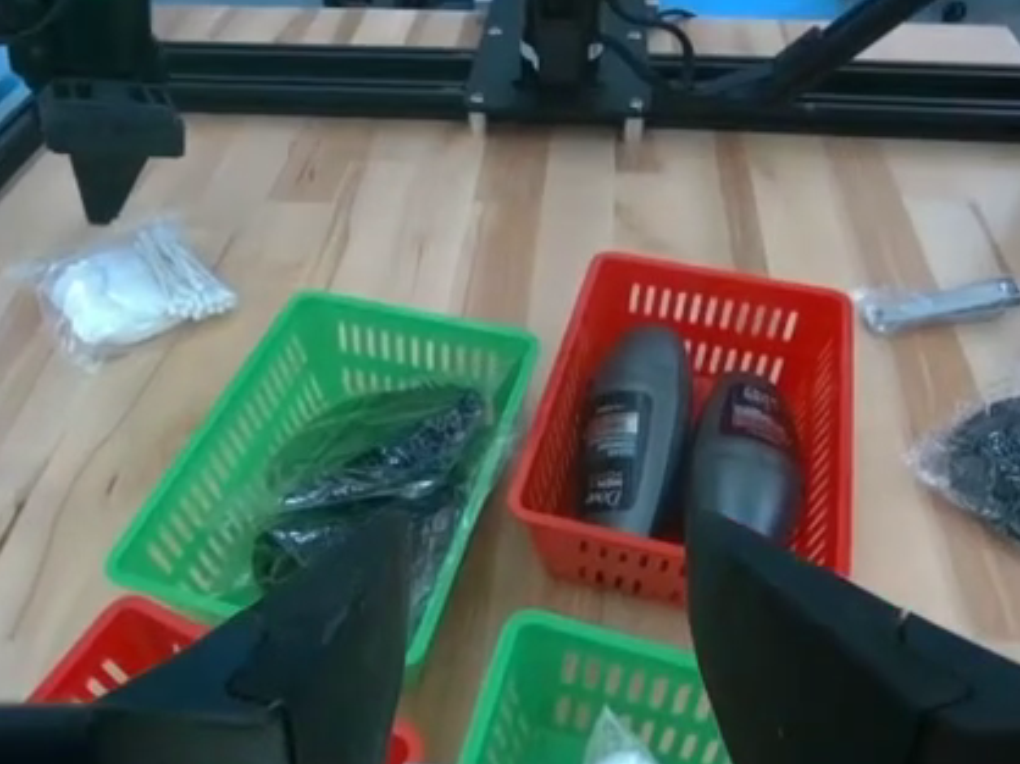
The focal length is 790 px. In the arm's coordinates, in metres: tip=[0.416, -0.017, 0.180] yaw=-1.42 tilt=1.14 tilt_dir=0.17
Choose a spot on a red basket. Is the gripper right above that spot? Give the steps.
Red basket: at (762, 325)
Spot straight below the gripper: below the image
Gap right in the image ≈ 0.108 m
Gap up in the image ≈ 0.219 m
Image right, in the arm's axes = (cos(yaw), sin(yaw)) = (cos(-1.42), sin(-1.42)) = (0.150, -0.989)
Image up, in the arm's axes = (-sin(yaw), cos(yaw)) = (0.989, 0.150)
Move = gap right × image right + gap up × image up = 0.108 × (0.150, -0.989) + 0.219 × (0.989, 0.150) = (0.233, -0.074) m
New position = tip + move = (0.416, -0.017) + (0.233, -0.074) = (0.649, -0.091) m
Length of the move = √(0.233² + (-0.074)²) = 0.244 m
Lined up (within 0.02 m)? 0.244 ≥ 0.02, so no
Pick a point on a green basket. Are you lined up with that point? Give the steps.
Green basket: at (345, 347)
Spot straight below the gripper: below the image
Gap right in the image ≈ -0.082 m
Gap up in the image ≈ 0.213 m
Image right, in the arm's axes = (cos(yaw), sin(yaw)) = (cos(-1.42), sin(-1.42)) = (0.150, -0.989)
Image up, in the arm's axes = (-sin(yaw), cos(yaw)) = (0.989, 0.150)
Move = gap right × image right + gap up × image up = -0.082 × (0.150, -0.989) + 0.213 × (0.989, 0.150) = (0.198, 0.113) m
New position = tip + move = (0.416, -0.017) + (0.198, 0.113) = (0.614, 0.096) m
Length of the move = √(0.198² + 0.113²) = 0.228 m
Lined up (within 0.02 m)? 0.228 ≥ 0.02, so no
